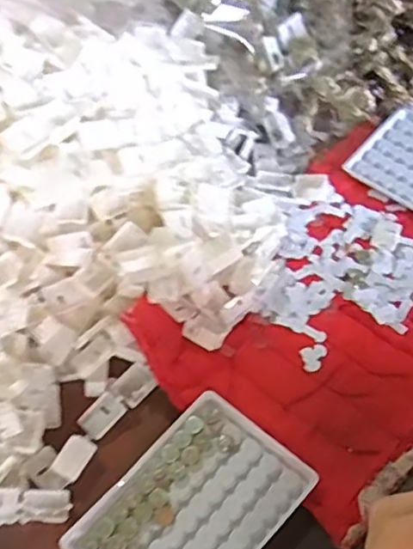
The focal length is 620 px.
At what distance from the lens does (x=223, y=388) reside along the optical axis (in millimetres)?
404

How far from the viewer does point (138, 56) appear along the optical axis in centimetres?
49.7

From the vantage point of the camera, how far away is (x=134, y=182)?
1.424 ft

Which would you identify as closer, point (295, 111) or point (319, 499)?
point (319, 499)

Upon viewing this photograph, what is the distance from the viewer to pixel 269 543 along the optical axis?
34.4 centimetres

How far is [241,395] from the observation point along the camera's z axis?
1.316 feet

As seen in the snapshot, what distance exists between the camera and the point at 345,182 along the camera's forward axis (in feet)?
1.648

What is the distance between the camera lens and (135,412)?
1.332ft

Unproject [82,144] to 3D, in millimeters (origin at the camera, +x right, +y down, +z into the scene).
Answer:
(-79, -81, 434)

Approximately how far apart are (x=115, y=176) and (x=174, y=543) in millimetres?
240

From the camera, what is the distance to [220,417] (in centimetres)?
39.2

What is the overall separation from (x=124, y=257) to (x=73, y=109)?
0.109m

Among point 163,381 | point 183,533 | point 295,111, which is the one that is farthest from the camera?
point 295,111

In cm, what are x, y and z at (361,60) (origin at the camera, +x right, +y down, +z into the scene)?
(13.8, -18.2, 56.6)

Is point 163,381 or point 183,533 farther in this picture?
point 163,381

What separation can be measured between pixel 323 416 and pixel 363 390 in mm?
35

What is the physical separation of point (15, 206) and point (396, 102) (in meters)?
0.331

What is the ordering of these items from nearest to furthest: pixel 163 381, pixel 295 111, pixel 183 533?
1. pixel 183 533
2. pixel 163 381
3. pixel 295 111

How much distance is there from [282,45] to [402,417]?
335 mm

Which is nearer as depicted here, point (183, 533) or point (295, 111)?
point (183, 533)

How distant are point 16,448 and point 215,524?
0.129 m

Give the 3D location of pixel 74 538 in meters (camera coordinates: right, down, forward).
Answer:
(-0.077, 0.156, 0.355)

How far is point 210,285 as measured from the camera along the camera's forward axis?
434mm
